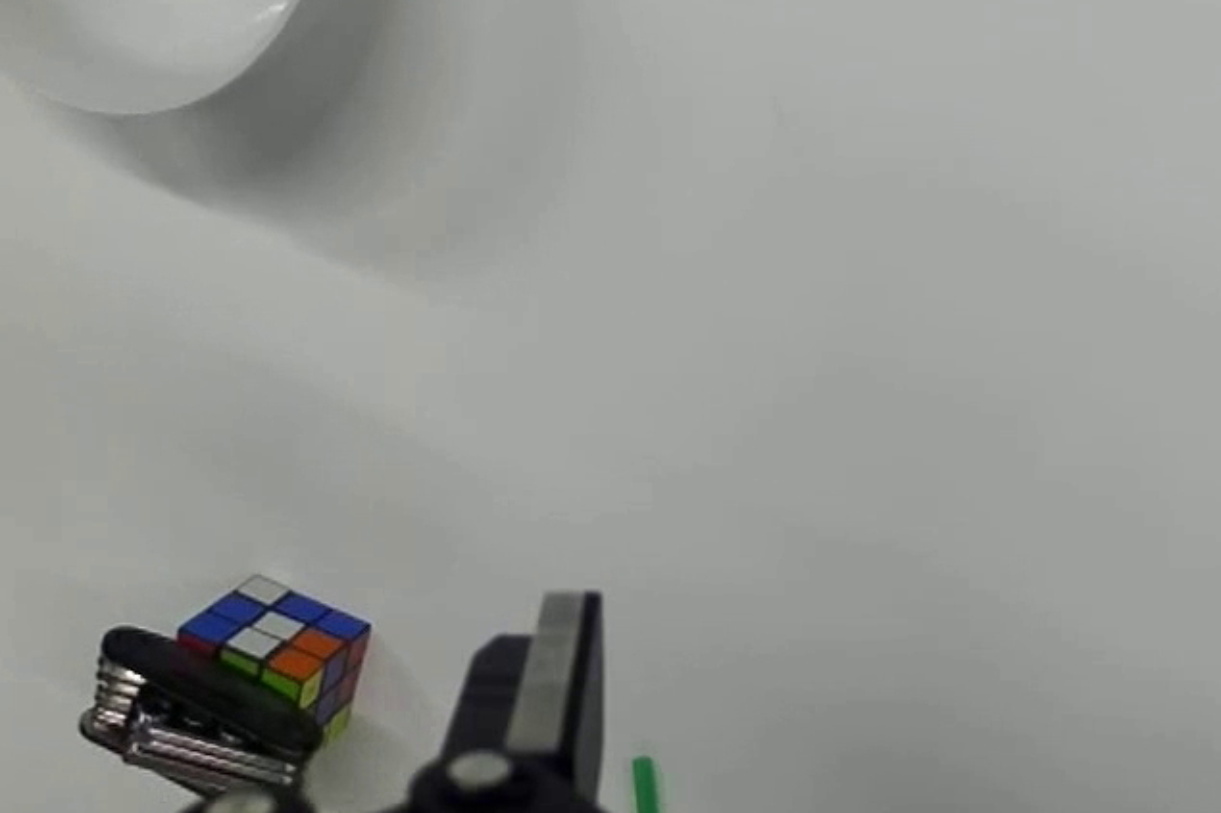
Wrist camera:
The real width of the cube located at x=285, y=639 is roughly 6.2 cm.
